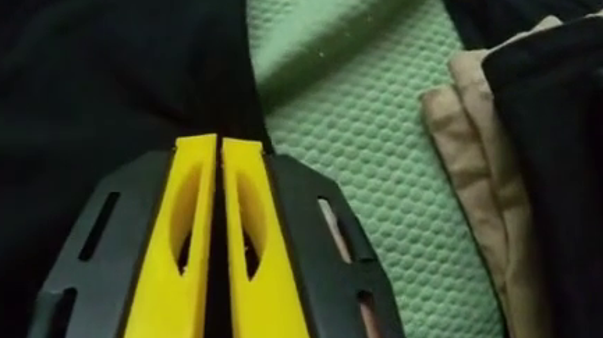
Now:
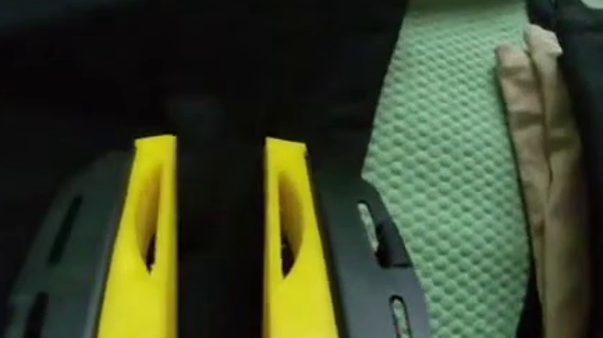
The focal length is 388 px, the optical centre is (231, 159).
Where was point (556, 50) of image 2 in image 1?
[489, 91]
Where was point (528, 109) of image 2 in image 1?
[470, 166]
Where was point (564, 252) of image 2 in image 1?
[530, 313]
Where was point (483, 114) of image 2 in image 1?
[422, 183]
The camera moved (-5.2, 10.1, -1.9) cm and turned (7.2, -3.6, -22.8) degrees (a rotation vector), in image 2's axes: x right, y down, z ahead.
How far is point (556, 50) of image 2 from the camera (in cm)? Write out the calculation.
Same point in image 1: (489, 91)
Lens distortion: too large to triangulate
Depth ≈ 17.4 cm
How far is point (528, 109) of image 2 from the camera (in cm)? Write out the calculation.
Same point in image 1: (470, 166)
Lens distortion: too large to triangulate
Depth ≈ 18.3 cm
